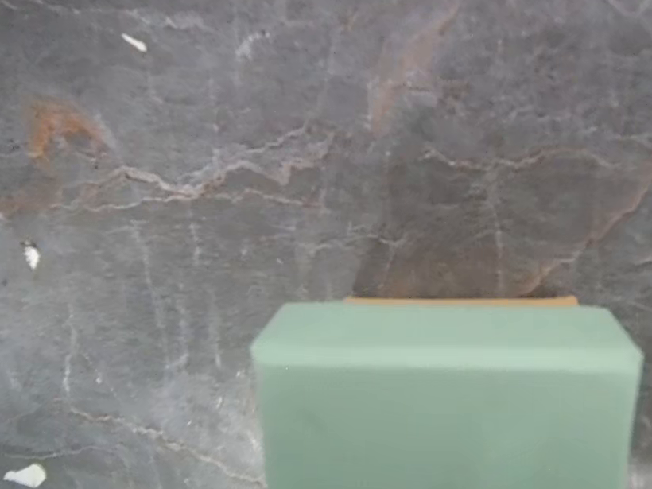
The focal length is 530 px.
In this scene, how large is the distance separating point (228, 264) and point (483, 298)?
56 millimetres

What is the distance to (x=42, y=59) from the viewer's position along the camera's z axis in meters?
0.128

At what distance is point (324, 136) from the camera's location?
111mm

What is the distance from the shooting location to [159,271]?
0.130 m

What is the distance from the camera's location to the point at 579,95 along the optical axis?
0.307ft

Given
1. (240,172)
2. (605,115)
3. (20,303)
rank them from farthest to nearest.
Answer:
(20,303), (240,172), (605,115)

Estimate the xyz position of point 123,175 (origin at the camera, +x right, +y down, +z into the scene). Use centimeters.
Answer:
(-4.2, -1.4, 12.8)

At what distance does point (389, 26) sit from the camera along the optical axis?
10.3cm

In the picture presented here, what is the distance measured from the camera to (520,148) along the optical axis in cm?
9.9

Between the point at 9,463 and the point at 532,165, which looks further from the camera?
the point at 9,463

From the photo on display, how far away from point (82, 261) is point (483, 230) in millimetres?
91

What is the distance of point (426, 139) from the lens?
105 millimetres

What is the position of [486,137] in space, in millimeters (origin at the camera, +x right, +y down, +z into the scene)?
(32, -20, 101)

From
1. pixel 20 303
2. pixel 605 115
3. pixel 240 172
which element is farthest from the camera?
pixel 20 303

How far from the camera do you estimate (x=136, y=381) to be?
13.9 centimetres

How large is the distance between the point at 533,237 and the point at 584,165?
0.017m

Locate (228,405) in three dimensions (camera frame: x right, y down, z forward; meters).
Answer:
(-0.021, 0.035, 0.133)

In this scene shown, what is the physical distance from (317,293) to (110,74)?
0.061 m

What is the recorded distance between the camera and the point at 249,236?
0.399 ft

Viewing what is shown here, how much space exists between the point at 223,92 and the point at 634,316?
95 millimetres

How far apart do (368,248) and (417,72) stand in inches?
1.38

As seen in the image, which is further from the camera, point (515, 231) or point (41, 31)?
point (41, 31)

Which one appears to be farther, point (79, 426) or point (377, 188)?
point (79, 426)
